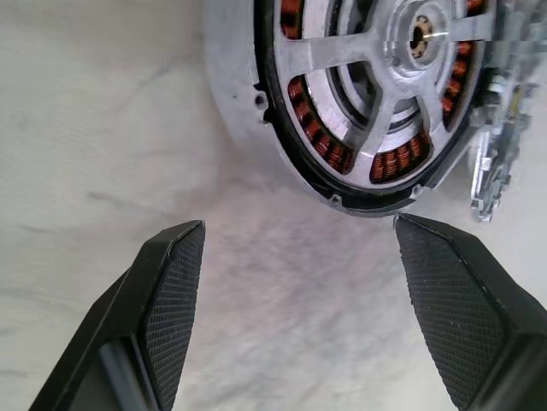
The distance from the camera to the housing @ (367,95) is 11 cm.
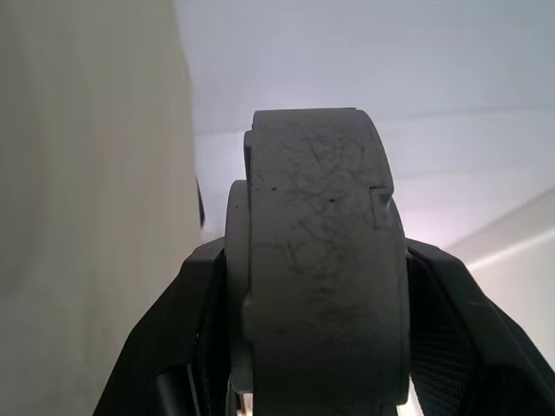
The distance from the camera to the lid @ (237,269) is 8 cm.
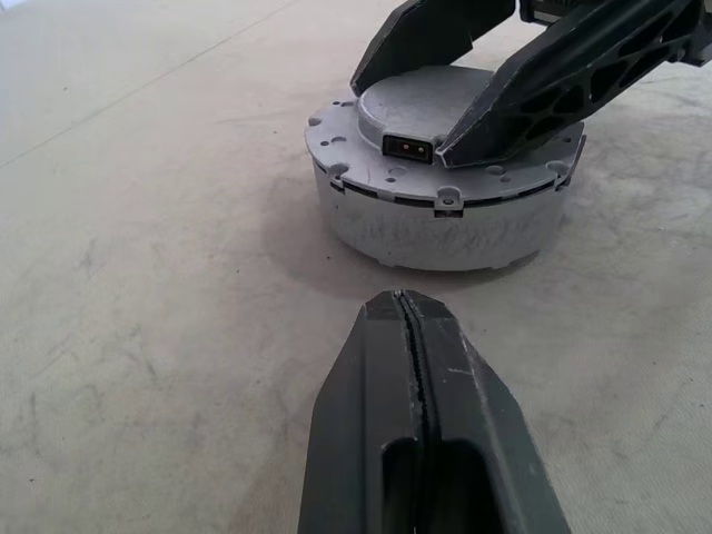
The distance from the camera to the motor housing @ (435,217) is 11 cm.
